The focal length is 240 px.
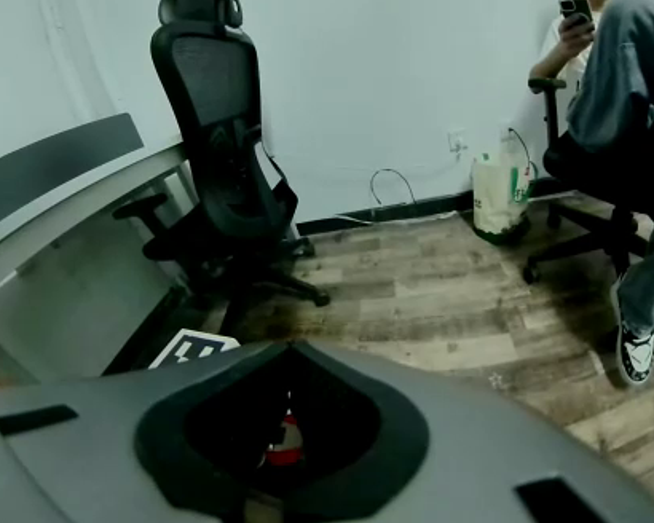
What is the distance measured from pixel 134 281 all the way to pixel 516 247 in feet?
5.57

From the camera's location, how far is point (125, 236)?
0.90m

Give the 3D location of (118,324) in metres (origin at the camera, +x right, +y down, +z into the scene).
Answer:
(-0.918, 0.319, 0.854)

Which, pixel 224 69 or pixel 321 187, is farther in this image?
pixel 321 187

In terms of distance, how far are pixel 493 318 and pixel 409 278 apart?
33.9 centimetres

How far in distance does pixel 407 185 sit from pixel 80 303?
5.115ft

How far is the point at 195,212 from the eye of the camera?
983mm

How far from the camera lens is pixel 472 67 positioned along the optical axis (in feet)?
2.48

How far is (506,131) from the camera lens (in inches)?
35.71

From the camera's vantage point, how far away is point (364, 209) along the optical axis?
1258 mm

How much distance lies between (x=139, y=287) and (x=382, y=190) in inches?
51.23

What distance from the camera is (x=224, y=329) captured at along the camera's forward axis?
2.909ft

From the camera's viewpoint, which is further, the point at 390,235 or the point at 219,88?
the point at 390,235

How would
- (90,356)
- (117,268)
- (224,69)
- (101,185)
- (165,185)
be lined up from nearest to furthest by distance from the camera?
(101,185) < (224,69) < (90,356) < (117,268) < (165,185)

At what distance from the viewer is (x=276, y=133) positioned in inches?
40.02

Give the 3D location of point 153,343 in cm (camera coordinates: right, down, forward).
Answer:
(-81.1, 42.3, 97.6)

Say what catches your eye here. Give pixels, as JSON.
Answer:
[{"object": "desk", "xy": [50, 228]}]

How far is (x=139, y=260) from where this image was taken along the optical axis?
980mm
